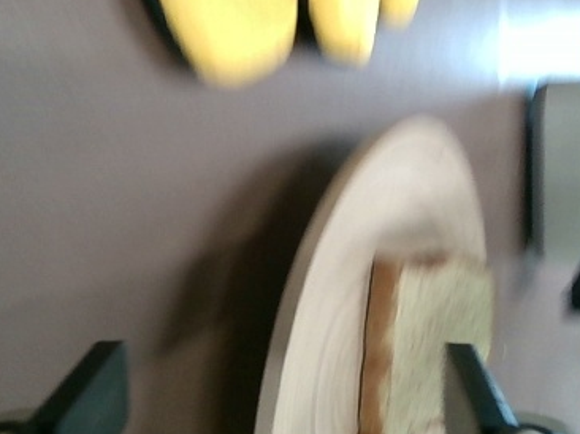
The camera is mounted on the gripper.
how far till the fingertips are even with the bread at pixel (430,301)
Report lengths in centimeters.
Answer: 20.7
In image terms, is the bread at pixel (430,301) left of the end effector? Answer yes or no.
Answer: No.
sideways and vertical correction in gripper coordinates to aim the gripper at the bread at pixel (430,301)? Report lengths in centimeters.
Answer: 7.5 to the right and 4.6 down
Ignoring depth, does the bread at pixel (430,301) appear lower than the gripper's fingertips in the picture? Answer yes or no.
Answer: No.
